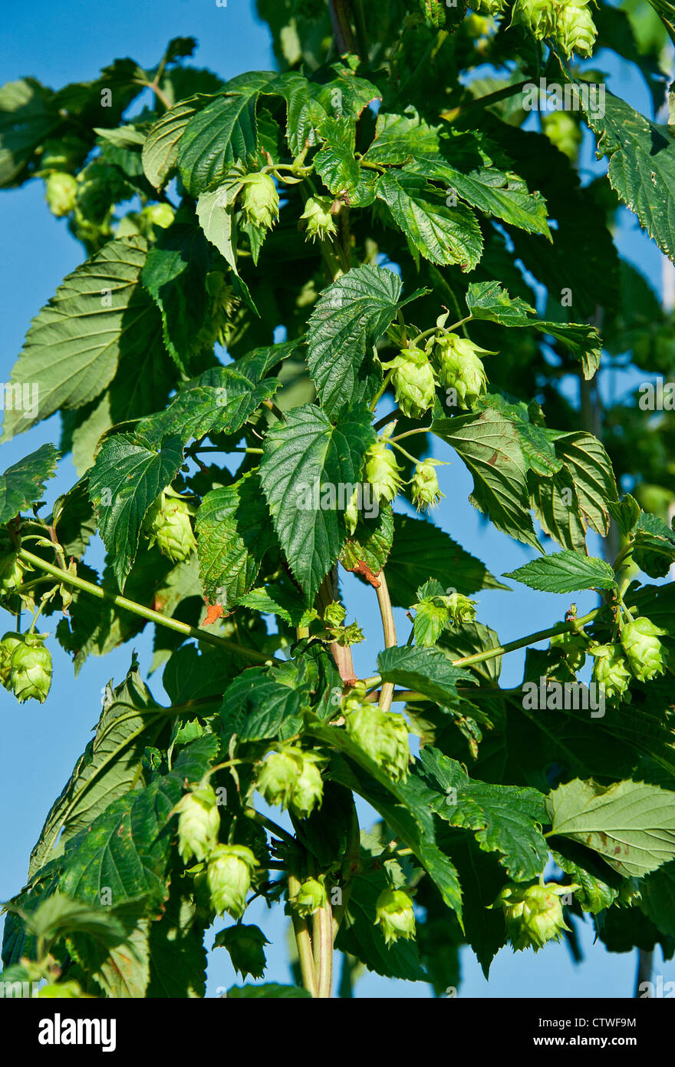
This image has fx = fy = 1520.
width (the green hop cone at (533, 913))	3 centimeters.
the serrated green leaf at (314, 486) longest dimension	7 centimeters.
point-to-point distance the green stem at (141, 608)–the green hop cone at (533, 913)	20 centimeters.
the serrated green leaf at (314, 486) depth from viewpoint	57 centimeters.
lens-to-green hop cone at (533, 913) distance	58 centimeters.
the green stem at (141, 608) camera distance	61 centimeters.
